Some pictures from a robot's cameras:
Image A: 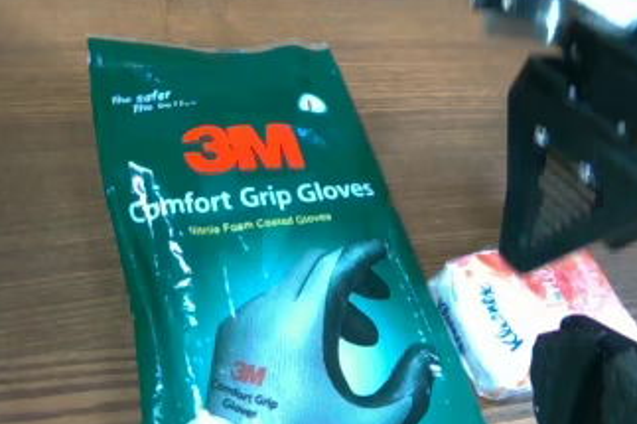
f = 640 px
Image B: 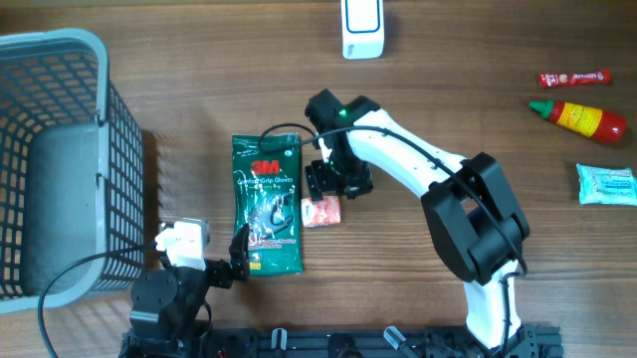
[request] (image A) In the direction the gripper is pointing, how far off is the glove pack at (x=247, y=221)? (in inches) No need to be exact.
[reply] That'd be 6 inches.
